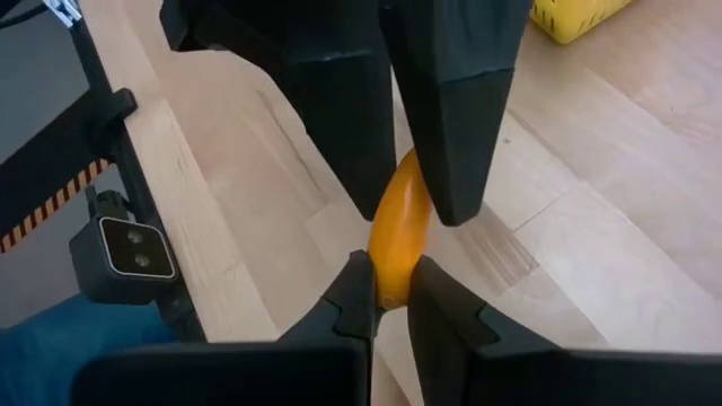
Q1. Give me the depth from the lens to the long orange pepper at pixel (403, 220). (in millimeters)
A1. Roughly 98 mm from the viewpoint.

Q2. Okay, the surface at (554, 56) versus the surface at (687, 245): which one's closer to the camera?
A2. The surface at (687, 245), it seems.

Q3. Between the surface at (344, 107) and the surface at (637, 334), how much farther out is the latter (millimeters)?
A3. The surface at (637, 334) is farther by 51 mm.

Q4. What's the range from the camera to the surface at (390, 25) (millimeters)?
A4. Maybe 73 mm.

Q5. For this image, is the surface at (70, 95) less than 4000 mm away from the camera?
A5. yes

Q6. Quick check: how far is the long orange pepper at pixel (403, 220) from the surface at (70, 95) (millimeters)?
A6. ~2220 mm

